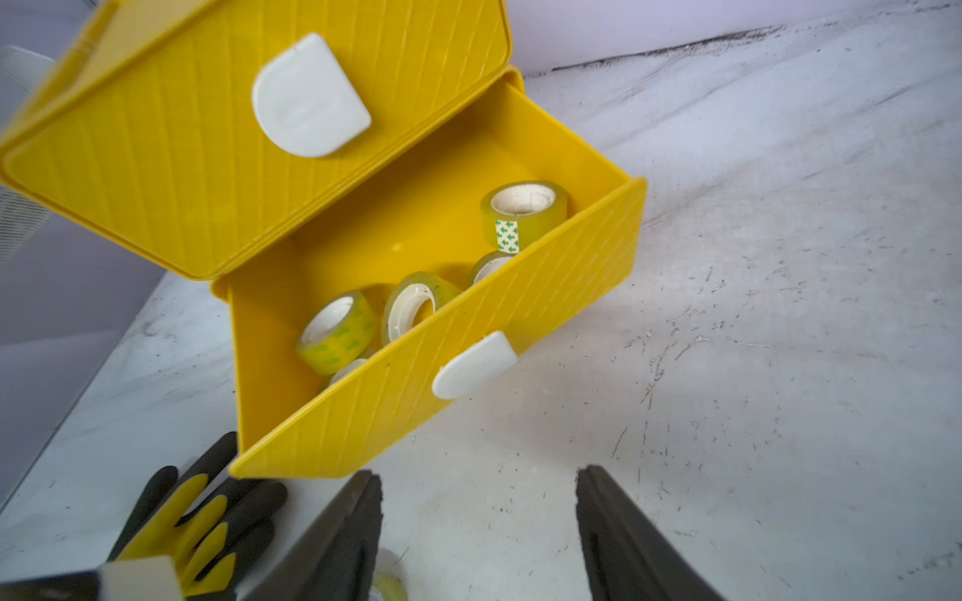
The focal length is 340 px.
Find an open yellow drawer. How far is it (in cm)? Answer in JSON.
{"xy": [547, 281], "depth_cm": 13.7}
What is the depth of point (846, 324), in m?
0.202
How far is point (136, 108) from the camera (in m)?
0.116
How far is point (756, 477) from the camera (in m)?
0.183
